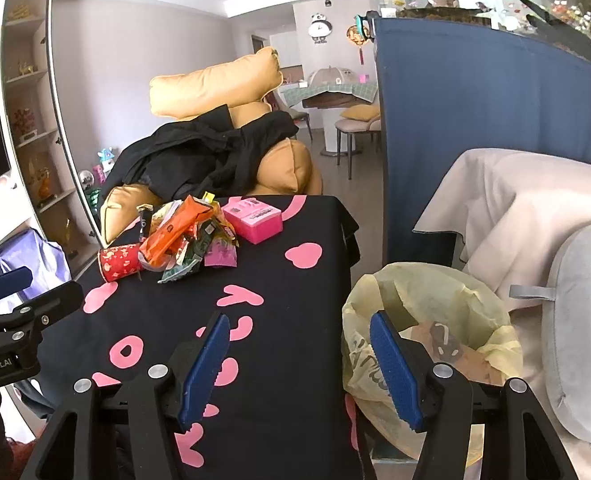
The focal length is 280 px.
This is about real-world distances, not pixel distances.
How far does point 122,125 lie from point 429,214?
267.0cm

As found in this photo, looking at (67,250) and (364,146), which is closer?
(67,250)

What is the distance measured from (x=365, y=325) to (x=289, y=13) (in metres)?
5.211

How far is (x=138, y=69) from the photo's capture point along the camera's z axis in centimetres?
209.5

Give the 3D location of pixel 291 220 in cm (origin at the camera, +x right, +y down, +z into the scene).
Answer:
(-0.9, -4.1, 58.2)

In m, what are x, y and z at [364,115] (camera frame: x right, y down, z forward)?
(0.562, -1.022, 2.053)

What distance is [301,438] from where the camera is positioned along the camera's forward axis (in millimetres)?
211

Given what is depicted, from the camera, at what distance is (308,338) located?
1.045ft

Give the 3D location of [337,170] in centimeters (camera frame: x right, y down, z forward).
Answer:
(39.2, -64.6, 249.1)

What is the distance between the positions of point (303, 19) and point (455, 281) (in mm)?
4714

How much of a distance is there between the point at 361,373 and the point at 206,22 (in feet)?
15.052

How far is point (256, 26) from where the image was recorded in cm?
410.7

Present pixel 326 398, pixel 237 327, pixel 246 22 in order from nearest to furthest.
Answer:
pixel 326 398 < pixel 237 327 < pixel 246 22

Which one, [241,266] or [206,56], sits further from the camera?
[206,56]

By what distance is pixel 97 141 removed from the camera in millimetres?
1827

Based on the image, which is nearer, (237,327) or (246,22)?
(237,327)

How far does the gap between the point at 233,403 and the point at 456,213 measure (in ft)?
1.711

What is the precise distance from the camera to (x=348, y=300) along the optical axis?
345 mm

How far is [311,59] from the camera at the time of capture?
3.732m

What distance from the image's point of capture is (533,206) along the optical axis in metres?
0.250

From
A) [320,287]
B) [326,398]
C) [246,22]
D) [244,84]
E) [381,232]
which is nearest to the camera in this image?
[326,398]

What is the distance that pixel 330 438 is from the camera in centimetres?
21.2

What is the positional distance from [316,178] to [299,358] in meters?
0.585
